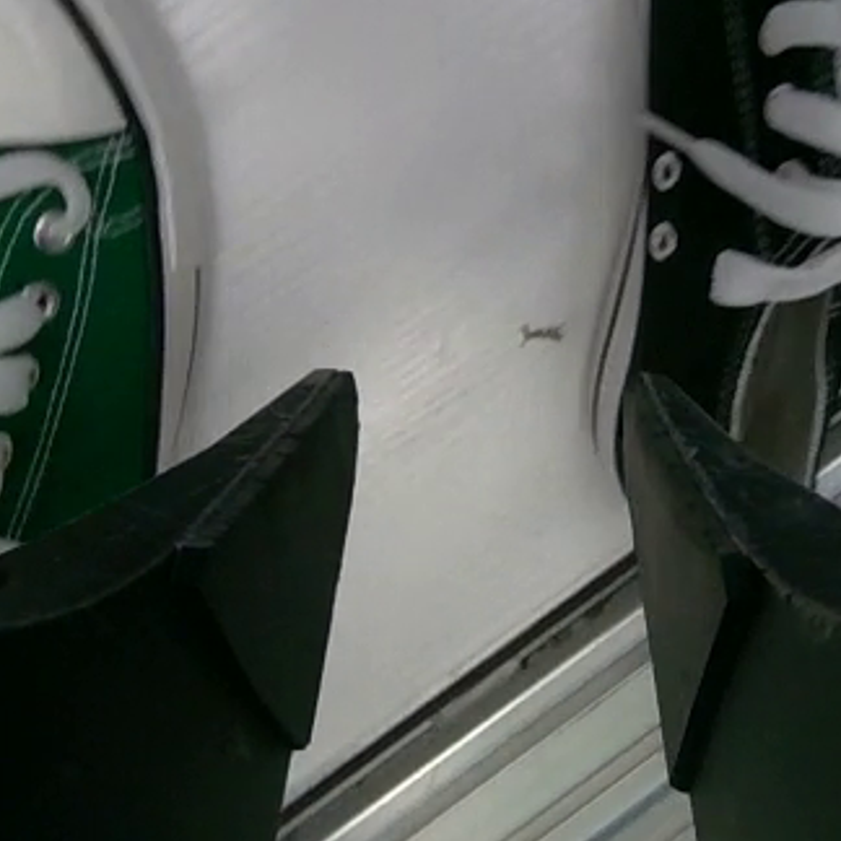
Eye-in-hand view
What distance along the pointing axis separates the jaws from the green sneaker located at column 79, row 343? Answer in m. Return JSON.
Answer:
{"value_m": 0.06}
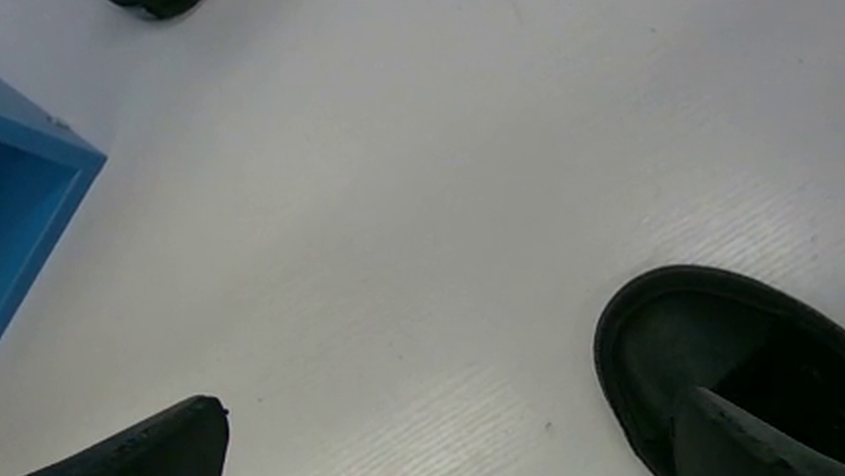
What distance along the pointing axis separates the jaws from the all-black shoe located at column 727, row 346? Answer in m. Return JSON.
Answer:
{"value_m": 0.09}
